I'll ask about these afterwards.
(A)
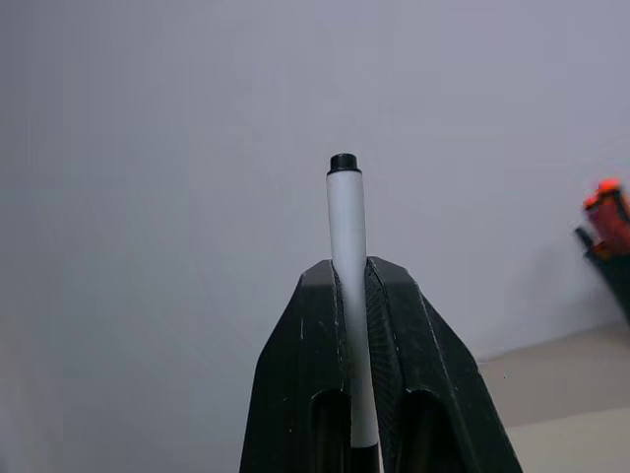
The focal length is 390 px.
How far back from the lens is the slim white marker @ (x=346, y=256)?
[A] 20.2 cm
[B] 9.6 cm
B

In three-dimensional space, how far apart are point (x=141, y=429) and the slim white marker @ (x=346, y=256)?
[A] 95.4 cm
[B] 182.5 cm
A

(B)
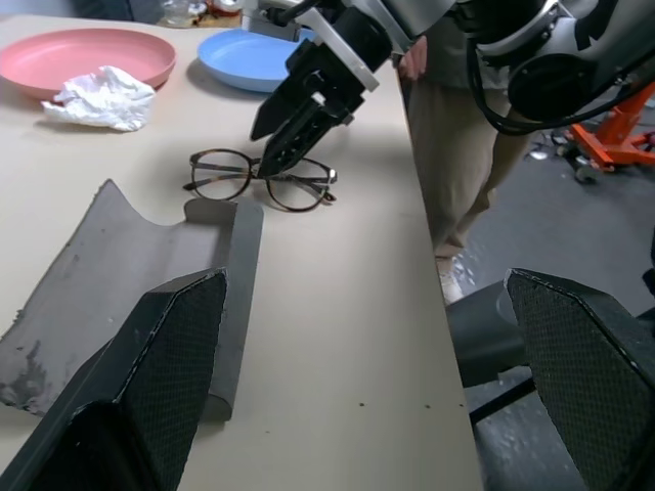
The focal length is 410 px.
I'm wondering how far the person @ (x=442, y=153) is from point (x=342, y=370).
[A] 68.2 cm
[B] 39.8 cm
A

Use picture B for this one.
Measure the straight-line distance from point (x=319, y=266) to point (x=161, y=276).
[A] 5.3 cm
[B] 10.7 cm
B

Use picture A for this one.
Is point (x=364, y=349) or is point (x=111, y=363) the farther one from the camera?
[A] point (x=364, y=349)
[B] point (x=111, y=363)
B

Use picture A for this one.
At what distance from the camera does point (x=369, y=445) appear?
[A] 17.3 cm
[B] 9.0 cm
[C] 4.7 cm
B

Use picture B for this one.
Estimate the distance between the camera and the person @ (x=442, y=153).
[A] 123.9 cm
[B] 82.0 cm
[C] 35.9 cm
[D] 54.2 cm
B

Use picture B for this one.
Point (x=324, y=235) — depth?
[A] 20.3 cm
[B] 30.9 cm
B

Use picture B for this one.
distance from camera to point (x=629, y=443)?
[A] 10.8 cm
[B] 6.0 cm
B

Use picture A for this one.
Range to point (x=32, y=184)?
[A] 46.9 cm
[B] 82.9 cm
B

